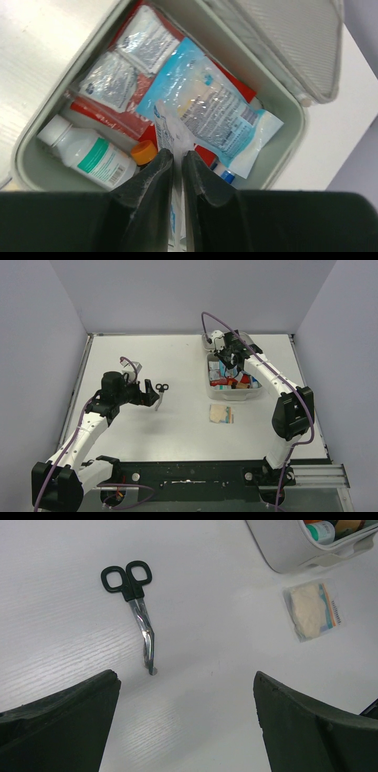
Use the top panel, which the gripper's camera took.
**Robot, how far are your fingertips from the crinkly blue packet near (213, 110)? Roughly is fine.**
approx. 128 millimetres

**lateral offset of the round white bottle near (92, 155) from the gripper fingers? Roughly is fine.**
87 millimetres left

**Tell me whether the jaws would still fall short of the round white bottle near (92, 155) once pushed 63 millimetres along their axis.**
no

